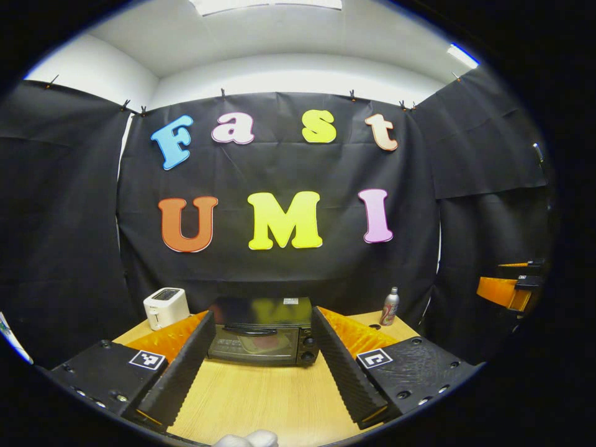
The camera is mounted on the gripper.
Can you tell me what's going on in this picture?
A fisheye view shows a gripper's two dark jaws over a table with a black oven, a white appliance and a bottle, in front of dark curtains decorated with big colourful letters.
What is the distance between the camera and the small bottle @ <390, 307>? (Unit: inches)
Roughly 23.9 in
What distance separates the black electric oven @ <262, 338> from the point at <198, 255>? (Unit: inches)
Roughly 21.8 in
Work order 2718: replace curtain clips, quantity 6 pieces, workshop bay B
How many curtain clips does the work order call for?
6 pieces
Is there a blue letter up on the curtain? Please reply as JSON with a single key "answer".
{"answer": "yes"}
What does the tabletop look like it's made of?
It looks like it's made of light-coloured wood.
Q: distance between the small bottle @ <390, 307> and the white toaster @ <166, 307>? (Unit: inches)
Roughly 30.8 in
